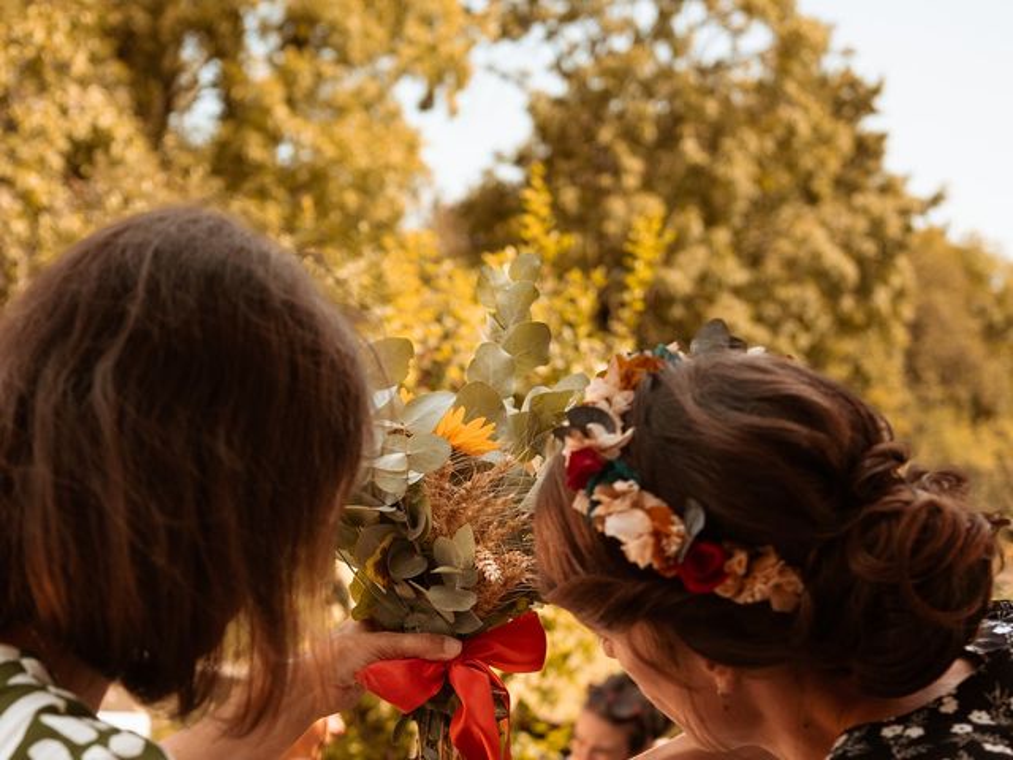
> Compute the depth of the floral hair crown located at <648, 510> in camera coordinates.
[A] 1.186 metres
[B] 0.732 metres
A
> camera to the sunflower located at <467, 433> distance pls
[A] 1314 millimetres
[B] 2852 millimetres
A
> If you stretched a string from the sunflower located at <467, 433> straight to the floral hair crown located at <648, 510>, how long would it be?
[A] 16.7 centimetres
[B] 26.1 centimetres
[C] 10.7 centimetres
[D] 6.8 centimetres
A
